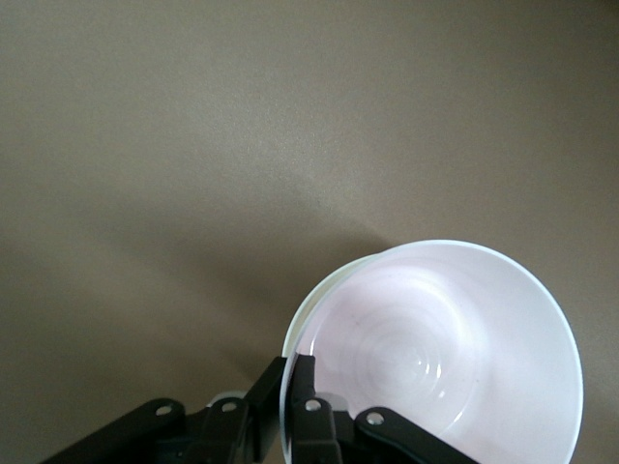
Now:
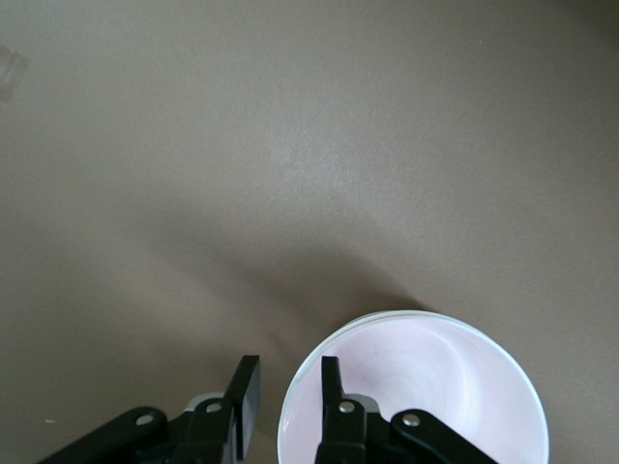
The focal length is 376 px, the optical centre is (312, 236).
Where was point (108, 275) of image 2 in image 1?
[32, 188]
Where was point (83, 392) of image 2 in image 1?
[18, 312]
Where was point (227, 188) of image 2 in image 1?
[148, 87]
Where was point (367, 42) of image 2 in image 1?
out of view
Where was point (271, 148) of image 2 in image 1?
[188, 44]
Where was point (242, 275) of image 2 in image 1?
[171, 176]
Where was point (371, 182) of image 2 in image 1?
[291, 73]
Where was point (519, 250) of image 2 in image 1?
[435, 131]
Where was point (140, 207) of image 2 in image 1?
[59, 113]
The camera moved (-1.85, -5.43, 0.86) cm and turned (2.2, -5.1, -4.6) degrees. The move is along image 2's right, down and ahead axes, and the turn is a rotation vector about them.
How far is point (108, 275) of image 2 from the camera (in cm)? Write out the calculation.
Same point in image 1: (32, 188)
Lens distortion: small
With the camera's turn undone = (32, 188) rotated by (-2.2, 5.1, 4.6) degrees = (86, 185)
Disparity in y = 185 - 275 = -90 px
Pixels from centre = 185 - 236 = -51 px
Depth = (focal length * move down - pixels from centre * move ahead) / disparity = (376 * (-5.43) - (-51) * 0.86) / (-90) = (-2041.68 - (-43.86)) / (-90) = -1997.82 / (-90) = 22.2 cm
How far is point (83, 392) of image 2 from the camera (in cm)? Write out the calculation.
Same point in image 1: (18, 312)
Lens distortion: small
With the camera's turn undone = (18, 312) rotated by (-2.2, 5.1, 4.6) degrees = (61, 301)
Disparity in y = 301 - 392 = -91 px
Pixels from centre = 301 - 236 = 65 px
Depth = (focal length * move down - pixels from centre * move ahead) / disparity = (376 * (-5.43) - 65 * 0.86) / (-91) = (-2041.68 - 55.9) / (-91) = -2097.58 / (-91) = 23.1 cm
